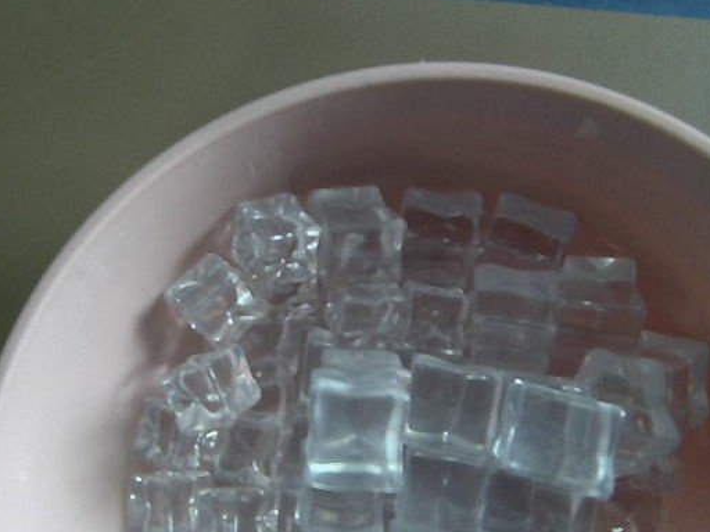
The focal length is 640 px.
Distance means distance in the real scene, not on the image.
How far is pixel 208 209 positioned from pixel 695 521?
16.2 centimetres

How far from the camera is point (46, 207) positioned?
235mm

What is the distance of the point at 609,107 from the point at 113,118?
17.5 cm

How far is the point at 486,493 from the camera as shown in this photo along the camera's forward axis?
17.1 centimetres

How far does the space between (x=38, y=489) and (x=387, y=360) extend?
93mm

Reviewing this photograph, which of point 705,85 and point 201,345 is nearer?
point 201,345

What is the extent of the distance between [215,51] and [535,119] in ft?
0.45

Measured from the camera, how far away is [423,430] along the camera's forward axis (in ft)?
0.56

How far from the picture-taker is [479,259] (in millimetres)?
183

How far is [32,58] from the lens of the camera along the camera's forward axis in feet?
0.78

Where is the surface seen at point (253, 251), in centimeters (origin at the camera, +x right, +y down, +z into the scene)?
(-2.8, -0.4, 17.8)

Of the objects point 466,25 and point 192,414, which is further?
point 466,25

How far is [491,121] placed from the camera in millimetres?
150

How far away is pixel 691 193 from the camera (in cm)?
14.5

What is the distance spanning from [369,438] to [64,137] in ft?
0.53

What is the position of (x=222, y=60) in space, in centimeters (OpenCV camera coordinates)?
(-4.8, -7.5, 23.5)

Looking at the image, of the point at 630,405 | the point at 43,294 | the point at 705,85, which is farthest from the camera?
the point at 705,85

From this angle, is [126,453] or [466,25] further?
[466,25]

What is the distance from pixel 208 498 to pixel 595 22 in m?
0.20

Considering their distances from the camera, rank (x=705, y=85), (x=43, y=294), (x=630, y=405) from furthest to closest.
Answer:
1. (x=705, y=85)
2. (x=630, y=405)
3. (x=43, y=294)

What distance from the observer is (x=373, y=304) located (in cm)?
17.9

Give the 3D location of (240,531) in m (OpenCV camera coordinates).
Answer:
(-0.032, 0.075, 0.178)

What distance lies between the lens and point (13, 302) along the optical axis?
234 mm
